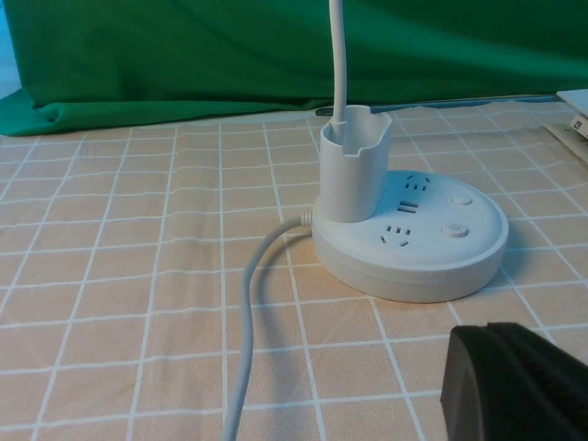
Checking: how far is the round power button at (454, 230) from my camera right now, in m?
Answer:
0.36 m
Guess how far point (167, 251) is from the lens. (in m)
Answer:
0.41 m
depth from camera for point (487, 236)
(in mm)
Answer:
365 mm
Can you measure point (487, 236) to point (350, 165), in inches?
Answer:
4 in
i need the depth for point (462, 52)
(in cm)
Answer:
62 cm
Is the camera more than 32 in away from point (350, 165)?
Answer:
No
